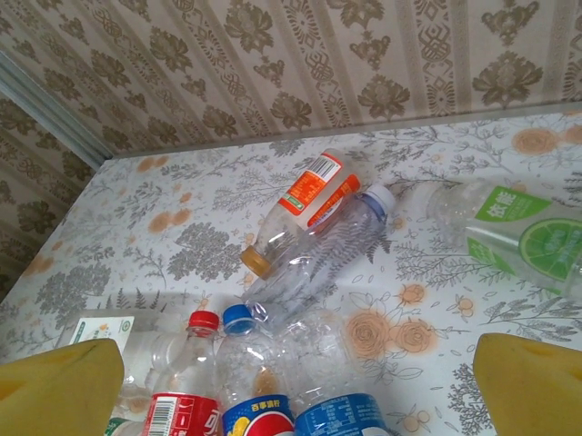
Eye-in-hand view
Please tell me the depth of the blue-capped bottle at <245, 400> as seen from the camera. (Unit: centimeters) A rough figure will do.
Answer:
29 cm or so.
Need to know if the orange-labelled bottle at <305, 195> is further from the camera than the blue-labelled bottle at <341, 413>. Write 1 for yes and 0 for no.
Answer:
1
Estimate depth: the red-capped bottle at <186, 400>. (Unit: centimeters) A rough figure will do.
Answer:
I'd estimate 29 cm.
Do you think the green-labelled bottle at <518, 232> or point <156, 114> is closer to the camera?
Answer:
That would be the green-labelled bottle at <518, 232>.
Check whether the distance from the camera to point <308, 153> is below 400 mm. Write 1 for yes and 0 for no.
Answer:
0
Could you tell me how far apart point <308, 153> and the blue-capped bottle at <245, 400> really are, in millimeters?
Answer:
About 325 mm apart.
